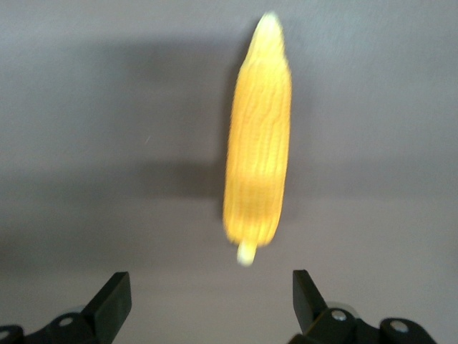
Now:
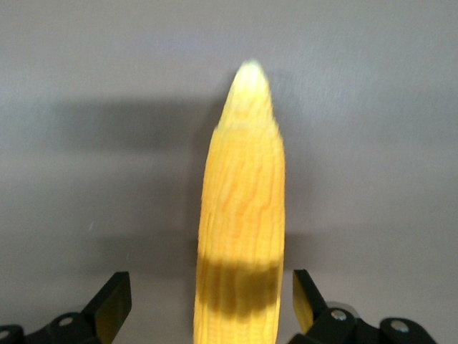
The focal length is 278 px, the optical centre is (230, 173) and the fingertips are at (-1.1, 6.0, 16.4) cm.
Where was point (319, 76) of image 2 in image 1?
[320, 22]
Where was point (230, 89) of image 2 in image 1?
[253, 34]
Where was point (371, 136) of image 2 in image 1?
[358, 71]
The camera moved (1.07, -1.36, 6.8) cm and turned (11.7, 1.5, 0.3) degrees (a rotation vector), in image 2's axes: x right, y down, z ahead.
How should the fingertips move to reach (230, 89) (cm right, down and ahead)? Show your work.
Match in image 1: (253, 34)
Lens distortion: small
Corrected for the turn = (253, 34) rotated by (-11.7, -1.5, -0.3) degrees = (244, 99)
Parallax in x = 244 - 230 = 14 px
Pixels from centre = 244 - 230 = 14 px
Depth = (focal length * move right - pixels from centre * move ahead) / parallax = (278 * 1.07 - 14 * 6.8) / 14 = (297.46 - 95.2) / 14 = 202.26 / 14 = 14.4 cm
Right of the camera = (x - centre x) * depth / focal length = (230 - 230) * 14.4 / 278 = 0.0 cm
Down from the camera = (y - centre y) * depth / focal length = (89 - 173) * 14.4 / 278 = -4.4 cm
Offset = (right, down, depth) - fingertips = (0.0, -4.4, 14.4) - (-1.1, 6.0, 16.4) = (1.1, -10.4, -2.0) cm
If I closed now, would that point be between the fingertips? no
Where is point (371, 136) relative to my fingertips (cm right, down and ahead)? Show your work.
Match in image 1: (358, 71)
Lens distortion: small
Corrected for the turn = (358, 71) rotated by (-11.7, -1.5, -0.3) degrees = (343, 132)
Parallax in x = 343 - 371 = -28 px
Pixels from centre = 343 - 230 = 113 px
Depth = (focal length * move right - pixels from centre * move ahead) / parallax = (278 * 1.07 - 113 * 6.8) / (-28) = (297.46 - 768.4) / (-28) = -470.94 / (-28) = 16.8 cm
Right of the camera = (x - centre x) * depth / focal length = (371 - 230) * 16.8 / 278 = 8.5 cm
Down from the camera = (y - centre y) * depth / focal length = (136 - 173) * 16.8 / 278 = -2.2 cm
Offset = (right, down, depth) - fingertips = (8.5, -2.2, 16.8) - (-1.1, 6.0, 16.4) = (9.6, -8.2, 0.4) cm
If I closed now, would that point be between the fingertips? no
